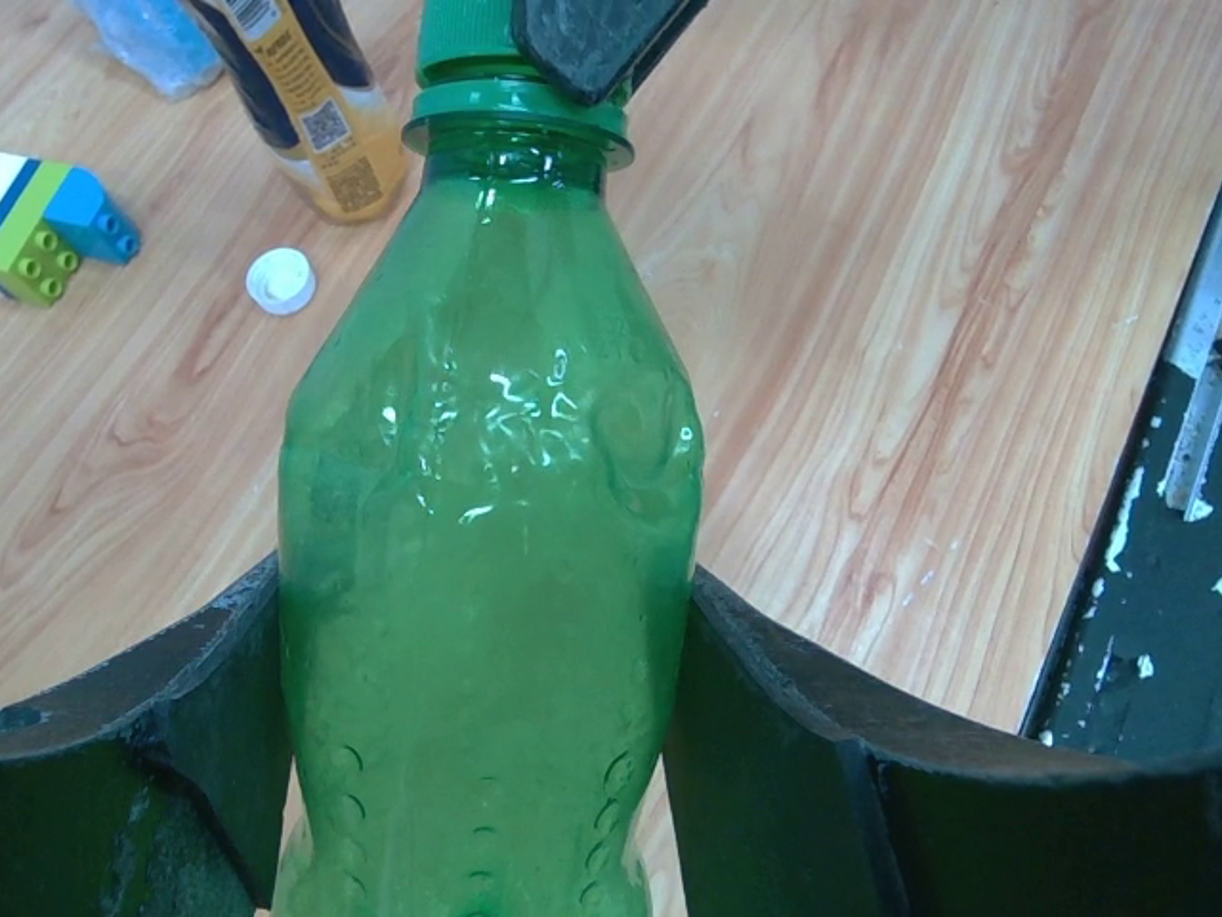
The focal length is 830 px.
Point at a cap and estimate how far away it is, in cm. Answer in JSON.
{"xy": [279, 281], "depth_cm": 38.2}
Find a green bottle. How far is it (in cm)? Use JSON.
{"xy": [493, 447], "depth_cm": 9.8}
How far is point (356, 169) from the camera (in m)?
0.361
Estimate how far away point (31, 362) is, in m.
0.400
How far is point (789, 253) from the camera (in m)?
0.355
